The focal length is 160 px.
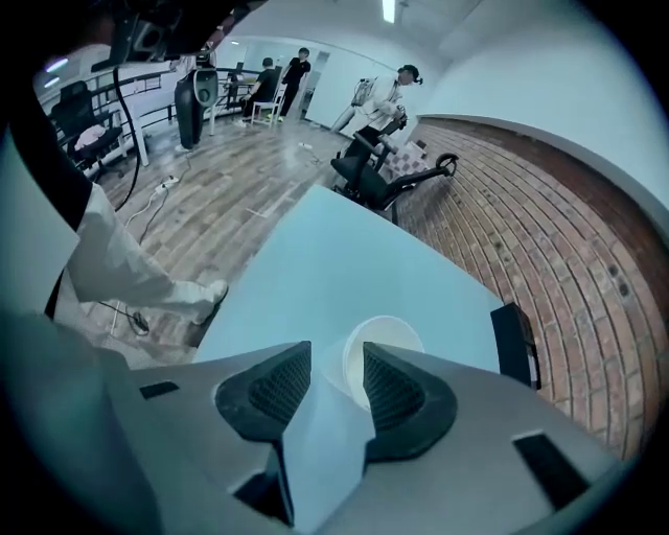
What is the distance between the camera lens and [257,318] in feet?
0.550

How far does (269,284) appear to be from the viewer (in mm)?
193

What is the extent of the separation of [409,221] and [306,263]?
1.608 metres

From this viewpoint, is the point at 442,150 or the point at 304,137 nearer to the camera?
the point at 442,150

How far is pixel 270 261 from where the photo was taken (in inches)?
8.31

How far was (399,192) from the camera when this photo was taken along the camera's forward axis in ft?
3.903

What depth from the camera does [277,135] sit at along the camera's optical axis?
2224 millimetres

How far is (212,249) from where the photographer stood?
2.915ft

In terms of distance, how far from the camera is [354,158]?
4.587 feet

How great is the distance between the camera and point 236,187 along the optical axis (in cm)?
124.3

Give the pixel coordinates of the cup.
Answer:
(386, 338)

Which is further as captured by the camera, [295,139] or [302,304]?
[295,139]

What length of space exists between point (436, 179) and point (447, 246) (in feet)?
2.914

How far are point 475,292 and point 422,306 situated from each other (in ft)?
0.888

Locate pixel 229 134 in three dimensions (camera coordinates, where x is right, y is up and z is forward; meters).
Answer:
(-1.652, 2.051, 1.768)

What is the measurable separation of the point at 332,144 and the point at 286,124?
1.189 m

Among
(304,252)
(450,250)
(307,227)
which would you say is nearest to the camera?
(304,252)

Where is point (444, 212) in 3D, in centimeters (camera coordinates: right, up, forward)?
(84.4, 39.9, 103.3)
